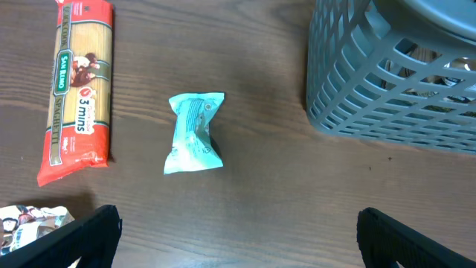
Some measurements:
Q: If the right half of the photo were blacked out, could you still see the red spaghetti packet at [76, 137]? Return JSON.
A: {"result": "yes"}
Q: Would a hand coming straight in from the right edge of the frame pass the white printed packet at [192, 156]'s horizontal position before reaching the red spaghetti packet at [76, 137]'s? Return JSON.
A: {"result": "yes"}
